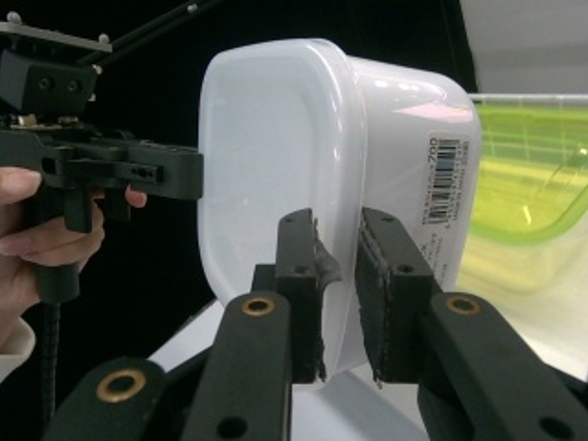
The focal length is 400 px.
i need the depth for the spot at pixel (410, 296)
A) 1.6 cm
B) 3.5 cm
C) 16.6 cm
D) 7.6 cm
D
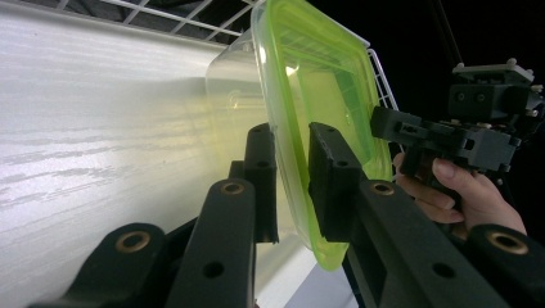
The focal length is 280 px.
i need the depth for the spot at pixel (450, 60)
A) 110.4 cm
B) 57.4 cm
A
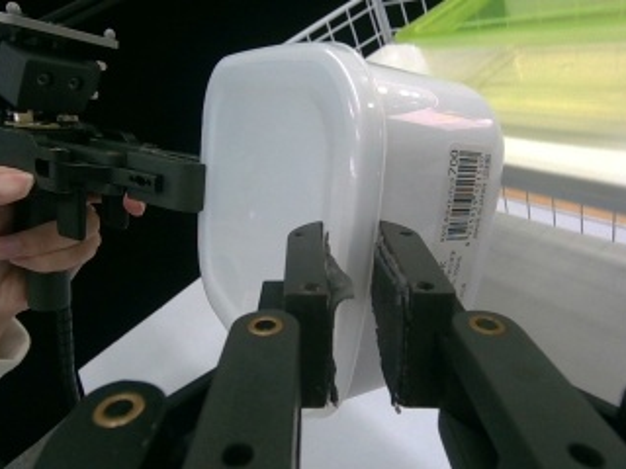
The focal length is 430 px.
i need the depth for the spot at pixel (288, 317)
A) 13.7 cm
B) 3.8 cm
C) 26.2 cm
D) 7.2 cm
D
